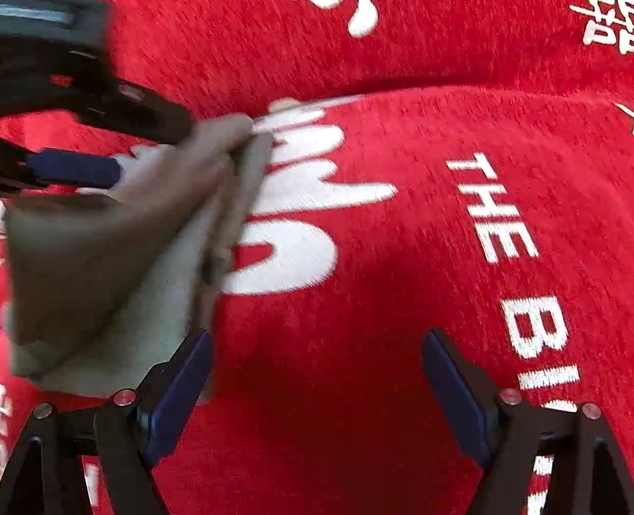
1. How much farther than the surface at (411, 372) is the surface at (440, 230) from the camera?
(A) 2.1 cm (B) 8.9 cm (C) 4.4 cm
C
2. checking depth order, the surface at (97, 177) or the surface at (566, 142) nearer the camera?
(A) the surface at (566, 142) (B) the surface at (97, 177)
B
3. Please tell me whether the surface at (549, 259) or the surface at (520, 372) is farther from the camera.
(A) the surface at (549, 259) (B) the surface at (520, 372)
A
